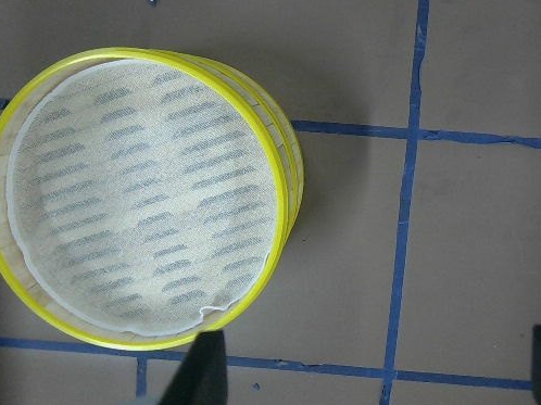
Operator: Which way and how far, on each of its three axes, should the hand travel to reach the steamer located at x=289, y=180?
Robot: To bring the fingertips to the steamer, the gripper must move 4.9 cm to the left, 1.5 cm up and 22.4 cm forward.
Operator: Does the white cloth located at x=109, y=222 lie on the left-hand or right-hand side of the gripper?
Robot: In this image, the white cloth sits on the gripper's left.
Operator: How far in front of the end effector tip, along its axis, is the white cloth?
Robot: Only counting the approach direction, the white cloth is forward of the fingertip plane by 23.2 cm.
